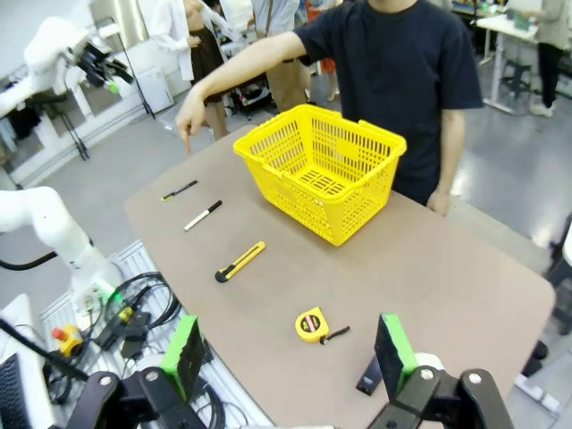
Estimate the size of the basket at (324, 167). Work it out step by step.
Actual size ~ 36.8 cm
Opposite edges: (265, 123), (385, 203)
Size in pixels = sqrt((385 - 265)**2 + (203 - 123)**2) = 144 px
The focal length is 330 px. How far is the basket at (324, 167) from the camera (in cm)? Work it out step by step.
Depth = focal length * actual size / size in pixels = 330 * 36.8 / 144 = 84.3 cm
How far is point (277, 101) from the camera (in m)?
2.338
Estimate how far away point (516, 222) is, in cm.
177.3
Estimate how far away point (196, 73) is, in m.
2.165
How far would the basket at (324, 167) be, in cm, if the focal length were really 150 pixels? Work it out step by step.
Depth = focal length * actual size / size in pixels = 150 * 36.8 / 144 = 38.3 cm
